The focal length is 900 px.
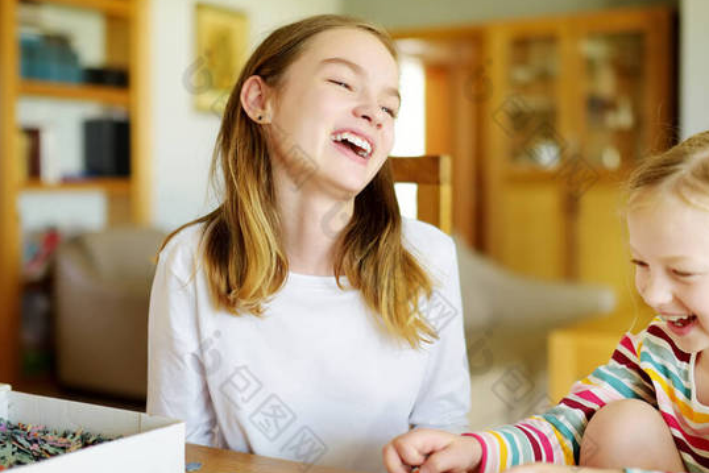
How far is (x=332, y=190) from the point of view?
1.35m

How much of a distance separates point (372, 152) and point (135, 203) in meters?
3.65

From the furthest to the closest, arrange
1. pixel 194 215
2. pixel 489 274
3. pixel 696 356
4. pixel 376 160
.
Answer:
pixel 194 215 > pixel 489 274 > pixel 376 160 > pixel 696 356

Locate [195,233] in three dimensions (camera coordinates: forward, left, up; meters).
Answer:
(1.39, 0.24, 0.00)

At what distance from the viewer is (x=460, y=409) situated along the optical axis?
1409mm

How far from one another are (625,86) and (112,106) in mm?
3067

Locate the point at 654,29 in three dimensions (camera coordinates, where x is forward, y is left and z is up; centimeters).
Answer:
(537, -180, 124)

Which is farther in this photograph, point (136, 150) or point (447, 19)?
point (447, 19)

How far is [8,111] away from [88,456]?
3.70m

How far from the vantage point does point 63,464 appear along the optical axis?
2.61 feet

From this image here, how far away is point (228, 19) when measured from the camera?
18.3ft

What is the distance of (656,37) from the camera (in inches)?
211

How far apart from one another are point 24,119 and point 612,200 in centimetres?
338

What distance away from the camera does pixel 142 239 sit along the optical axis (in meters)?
4.31

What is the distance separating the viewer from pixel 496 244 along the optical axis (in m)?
5.97

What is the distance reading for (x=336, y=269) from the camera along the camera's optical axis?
1.38 m

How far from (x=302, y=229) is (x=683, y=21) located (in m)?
4.31

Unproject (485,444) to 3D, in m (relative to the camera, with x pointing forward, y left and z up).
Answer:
(0.97, -0.14, -0.23)

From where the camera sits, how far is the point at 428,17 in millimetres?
6397

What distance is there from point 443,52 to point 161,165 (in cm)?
244

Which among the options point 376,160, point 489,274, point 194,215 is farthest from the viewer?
point 194,215

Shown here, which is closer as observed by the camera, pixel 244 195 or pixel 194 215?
pixel 244 195

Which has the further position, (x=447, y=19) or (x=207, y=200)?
(x=447, y=19)
